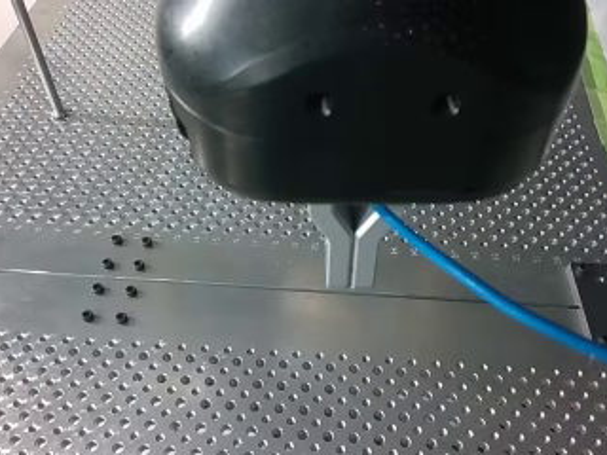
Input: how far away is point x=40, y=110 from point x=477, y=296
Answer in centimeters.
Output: Best guess: 55.7 centimeters.
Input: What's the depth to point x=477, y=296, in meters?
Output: About 0.539 meters.
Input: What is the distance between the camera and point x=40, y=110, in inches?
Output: Maybe 28.2 inches.
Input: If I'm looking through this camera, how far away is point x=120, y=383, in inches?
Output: Its depth is about 18.7 inches.
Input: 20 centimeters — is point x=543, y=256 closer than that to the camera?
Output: Nope
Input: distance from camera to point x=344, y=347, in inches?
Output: Approximately 19.7 inches.
